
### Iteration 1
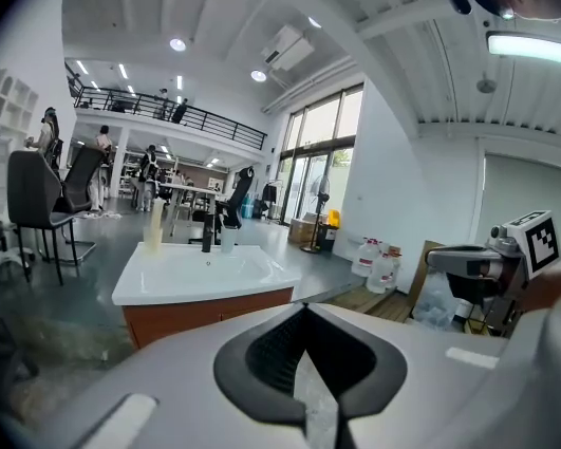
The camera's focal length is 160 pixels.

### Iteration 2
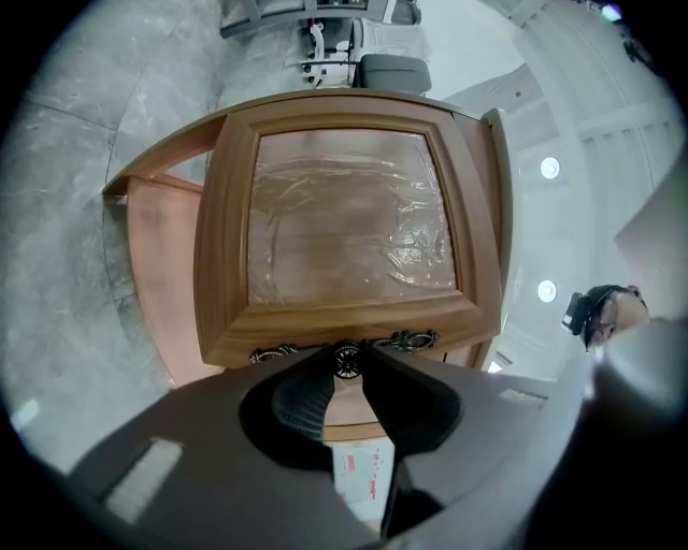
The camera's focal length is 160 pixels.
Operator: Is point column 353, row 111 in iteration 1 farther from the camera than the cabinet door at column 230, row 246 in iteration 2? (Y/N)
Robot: Y
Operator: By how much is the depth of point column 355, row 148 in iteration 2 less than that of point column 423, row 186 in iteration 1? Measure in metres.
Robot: 1.74 meters
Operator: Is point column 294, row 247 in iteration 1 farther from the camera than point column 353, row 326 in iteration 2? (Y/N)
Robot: Y
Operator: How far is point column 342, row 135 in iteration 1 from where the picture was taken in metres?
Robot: about 3.59 meters
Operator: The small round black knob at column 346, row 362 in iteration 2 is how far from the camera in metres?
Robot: about 0.10 meters
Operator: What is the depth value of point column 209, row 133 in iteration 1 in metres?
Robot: about 5.07 meters
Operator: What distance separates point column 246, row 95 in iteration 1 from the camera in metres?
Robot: about 5.31 meters
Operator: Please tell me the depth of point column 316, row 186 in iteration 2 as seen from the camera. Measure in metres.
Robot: about 0.14 meters
